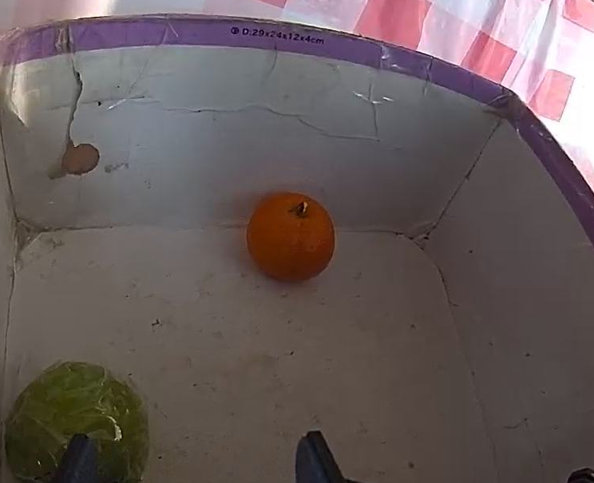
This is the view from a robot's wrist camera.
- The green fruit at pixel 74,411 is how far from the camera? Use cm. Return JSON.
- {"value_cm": 15.3}
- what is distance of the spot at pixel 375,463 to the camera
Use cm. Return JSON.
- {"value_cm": 20.7}
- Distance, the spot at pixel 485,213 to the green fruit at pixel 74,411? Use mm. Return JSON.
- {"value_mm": 217}
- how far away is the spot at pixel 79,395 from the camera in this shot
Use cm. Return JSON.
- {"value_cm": 15.8}
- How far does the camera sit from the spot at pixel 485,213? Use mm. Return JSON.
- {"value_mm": 251}
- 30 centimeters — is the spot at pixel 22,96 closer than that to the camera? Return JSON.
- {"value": true}
